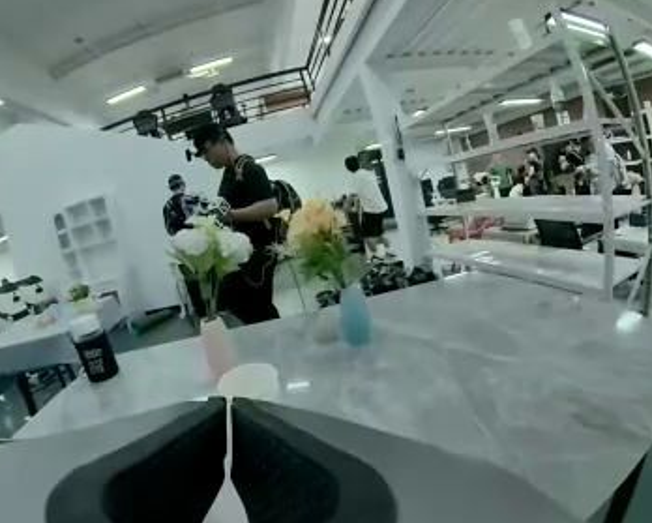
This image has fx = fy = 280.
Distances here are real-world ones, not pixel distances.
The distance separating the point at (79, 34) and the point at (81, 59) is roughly 2.6 feet.
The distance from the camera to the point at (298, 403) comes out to 1.3 feet.
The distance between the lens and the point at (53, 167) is 8.6 feet.
